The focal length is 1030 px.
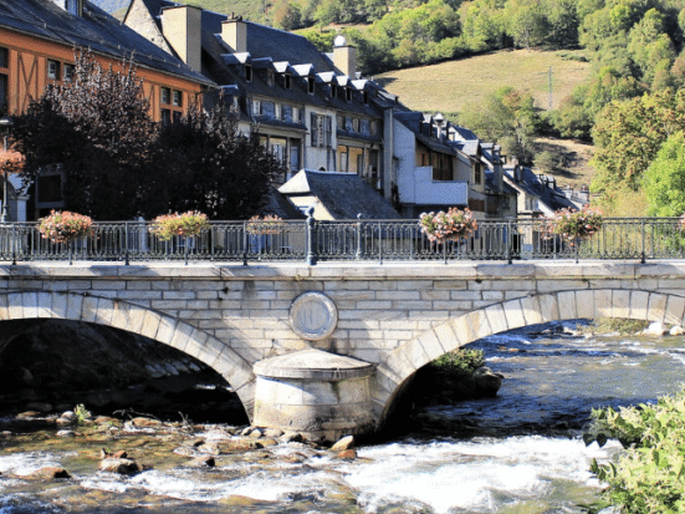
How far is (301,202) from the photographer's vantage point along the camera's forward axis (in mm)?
30738

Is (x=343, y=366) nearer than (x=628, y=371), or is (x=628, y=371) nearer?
(x=343, y=366)

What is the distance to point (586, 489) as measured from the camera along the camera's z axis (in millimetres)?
14273

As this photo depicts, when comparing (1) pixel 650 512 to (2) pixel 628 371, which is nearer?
(1) pixel 650 512

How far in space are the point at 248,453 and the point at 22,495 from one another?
361cm

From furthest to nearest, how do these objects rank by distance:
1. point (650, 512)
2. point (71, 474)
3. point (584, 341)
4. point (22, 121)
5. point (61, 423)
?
point (584, 341), point (22, 121), point (61, 423), point (71, 474), point (650, 512)

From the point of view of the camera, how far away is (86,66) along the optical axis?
24885 mm

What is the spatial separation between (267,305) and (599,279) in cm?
524

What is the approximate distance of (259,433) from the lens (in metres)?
16.5

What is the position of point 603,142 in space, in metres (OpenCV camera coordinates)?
(14.37, -6.31, 57.30)

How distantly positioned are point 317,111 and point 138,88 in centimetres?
2170

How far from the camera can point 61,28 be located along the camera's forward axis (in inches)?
1168

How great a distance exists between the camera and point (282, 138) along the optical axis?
142ft

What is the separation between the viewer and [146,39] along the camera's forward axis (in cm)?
3634

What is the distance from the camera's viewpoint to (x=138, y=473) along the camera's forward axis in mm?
14760

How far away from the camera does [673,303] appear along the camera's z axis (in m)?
15.2

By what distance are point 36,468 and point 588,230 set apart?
890cm

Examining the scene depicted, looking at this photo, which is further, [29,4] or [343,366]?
[29,4]

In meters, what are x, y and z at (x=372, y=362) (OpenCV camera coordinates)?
(0.47, 1.68, 16.50)

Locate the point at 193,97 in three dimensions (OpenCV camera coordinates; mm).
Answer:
(-5023, -5357, 34531)

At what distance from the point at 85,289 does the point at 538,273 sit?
7.49 meters

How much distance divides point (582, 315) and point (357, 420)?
3863mm

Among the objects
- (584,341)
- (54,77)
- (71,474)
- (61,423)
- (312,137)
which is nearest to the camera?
(71,474)
